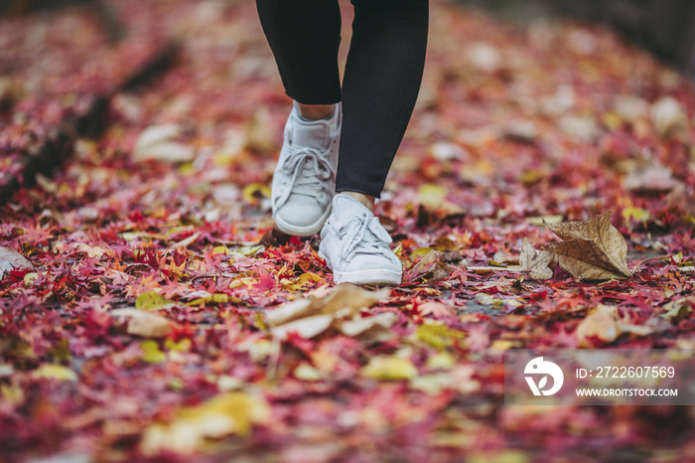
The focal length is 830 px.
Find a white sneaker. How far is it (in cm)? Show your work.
Position in the image: (306, 173)
Endpoints: (295, 234), (337, 104)
Span in pixels = √((337 - 295)² + (234 - 104)²) = 137 px
Physical span ≈ 19.1 cm
Distance = focal length × physical span / span in pixels = 830 × 19.1 / 137 = 115.7 cm
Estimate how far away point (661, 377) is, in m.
0.77
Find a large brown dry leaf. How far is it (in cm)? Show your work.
Position in the image: (330, 314)
Endpoints: (266, 321), (394, 317)
Span in pixels = √((394 - 266)² + (321 - 317)²) = 128 px
Physical span ≈ 13.3 cm
Distance = focal length × physical span / span in pixels = 830 × 13.3 / 128 = 86.2 cm
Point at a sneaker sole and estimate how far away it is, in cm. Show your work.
Position in the image: (365, 275)
Endpoints: (319, 256), (401, 280)
Span in pixels = √((401 - 319)² + (280 - 256)²) = 85 px
Physical span ≈ 10.1 cm
Distance = focal length × physical span / span in pixels = 830 × 10.1 / 85 = 98.6 cm
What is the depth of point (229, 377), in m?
0.79
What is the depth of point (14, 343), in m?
0.83
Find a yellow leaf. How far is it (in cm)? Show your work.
Position in the image: (207, 423)
Endpoints: (140, 446), (267, 403)
Span in pixels = √((267 - 140)² + (446 - 403)²) = 134 px
Physical span ≈ 11.7 cm
Distance = focal length × physical span / span in pixels = 830 × 11.7 / 134 = 72.5 cm
